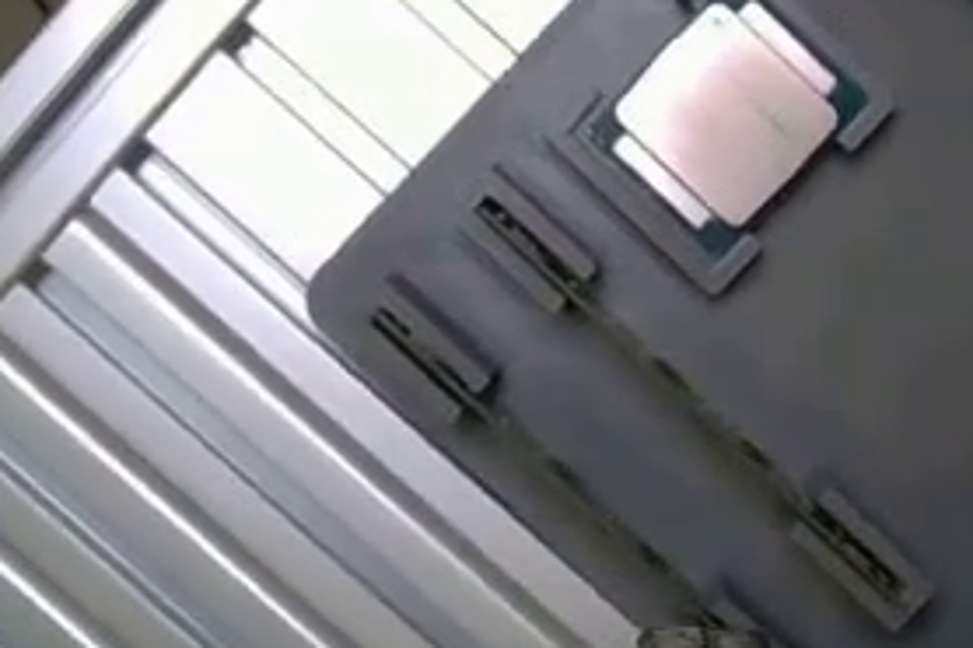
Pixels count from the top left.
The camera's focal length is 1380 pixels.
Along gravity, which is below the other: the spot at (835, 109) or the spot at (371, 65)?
The spot at (371, 65).
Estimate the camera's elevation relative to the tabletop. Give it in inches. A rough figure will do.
14 inches.
